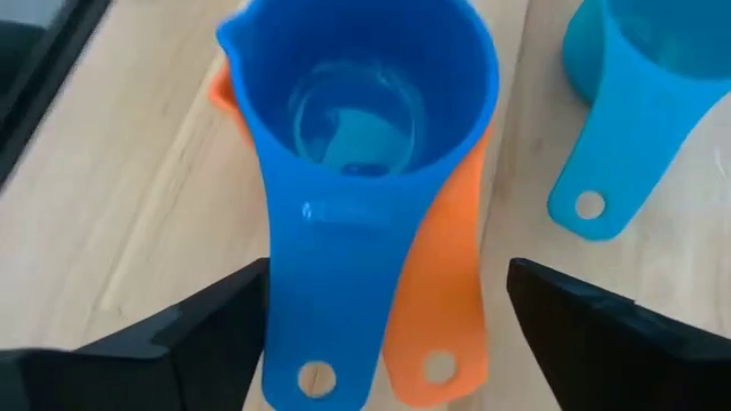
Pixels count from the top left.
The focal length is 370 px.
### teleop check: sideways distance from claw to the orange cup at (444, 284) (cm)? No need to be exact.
1 centimeter to the right.

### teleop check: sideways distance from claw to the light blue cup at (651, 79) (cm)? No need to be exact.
9 centimeters to the right.

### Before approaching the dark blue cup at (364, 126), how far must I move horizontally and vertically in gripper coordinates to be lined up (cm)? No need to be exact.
Move 1 centimeter to the left and 4 centimeters up.

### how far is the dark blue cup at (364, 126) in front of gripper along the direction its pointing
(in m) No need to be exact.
~0.03 meters.

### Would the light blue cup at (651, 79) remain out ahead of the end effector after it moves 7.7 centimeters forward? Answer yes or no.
No.

